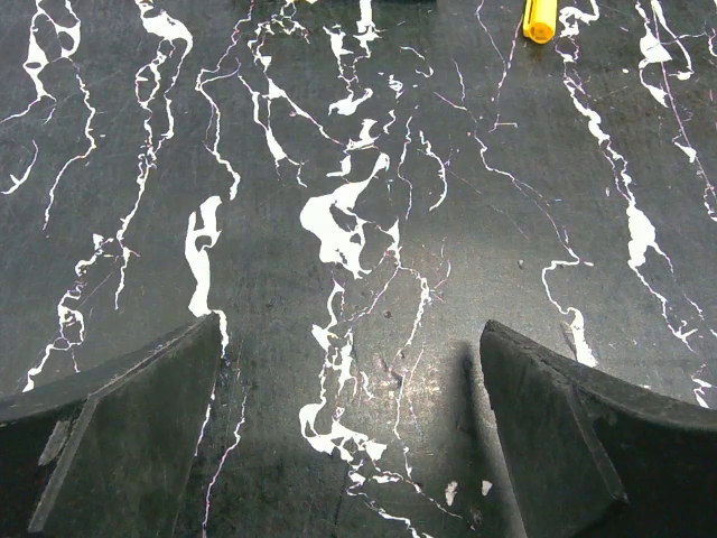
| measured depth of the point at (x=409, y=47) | 216 millimeters. |
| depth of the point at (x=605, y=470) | 75 millimeters. |
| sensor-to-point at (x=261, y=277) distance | 169 millimeters. |
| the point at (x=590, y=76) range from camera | 210 millimeters. |
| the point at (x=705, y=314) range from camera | 166 millimeters. |
